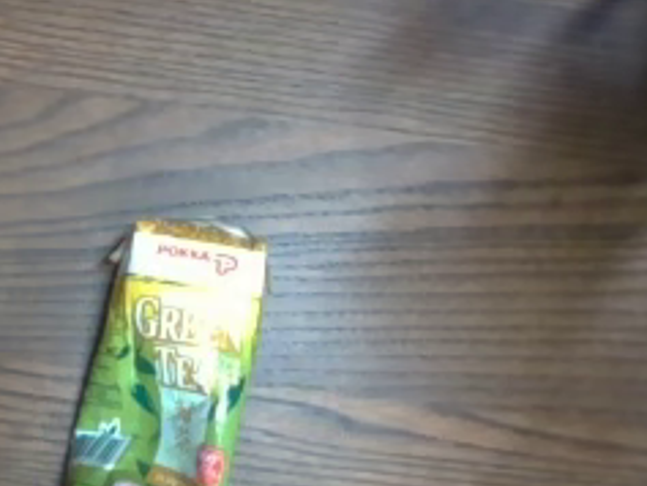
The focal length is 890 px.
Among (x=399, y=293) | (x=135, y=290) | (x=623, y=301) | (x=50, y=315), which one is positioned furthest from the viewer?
(x=623, y=301)

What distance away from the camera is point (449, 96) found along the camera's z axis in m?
0.431

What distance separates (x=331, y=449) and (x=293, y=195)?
0.113m

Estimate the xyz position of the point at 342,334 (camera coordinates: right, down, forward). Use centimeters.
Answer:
(0.7, 4.1, 39.8)

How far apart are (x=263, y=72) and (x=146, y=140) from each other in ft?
0.205

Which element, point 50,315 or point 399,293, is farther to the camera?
point 399,293

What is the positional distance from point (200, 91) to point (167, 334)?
4.84 inches

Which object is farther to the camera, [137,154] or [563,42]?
[563,42]

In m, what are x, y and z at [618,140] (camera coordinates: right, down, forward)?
(0.135, -0.047, 0.450)

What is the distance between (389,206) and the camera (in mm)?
414

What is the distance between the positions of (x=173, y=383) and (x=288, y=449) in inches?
2.98

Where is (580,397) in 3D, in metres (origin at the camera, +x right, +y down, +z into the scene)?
(0.114, 0.071, 0.423)

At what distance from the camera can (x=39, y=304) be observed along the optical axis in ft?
1.197

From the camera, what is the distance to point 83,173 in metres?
0.380

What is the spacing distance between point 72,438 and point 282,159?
15.4 cm

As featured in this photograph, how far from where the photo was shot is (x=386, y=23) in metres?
0.429

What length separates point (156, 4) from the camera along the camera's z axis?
1.318 ft

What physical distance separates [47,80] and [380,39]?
15.3 cm

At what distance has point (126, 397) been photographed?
0.337 metres

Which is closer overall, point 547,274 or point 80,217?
point 80,217

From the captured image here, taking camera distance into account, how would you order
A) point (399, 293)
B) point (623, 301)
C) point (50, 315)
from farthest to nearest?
point (623, 301) > point (399, 293) > point (50, 315)

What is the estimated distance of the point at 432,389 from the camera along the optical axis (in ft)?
1.328

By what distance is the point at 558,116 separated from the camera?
44.4cm
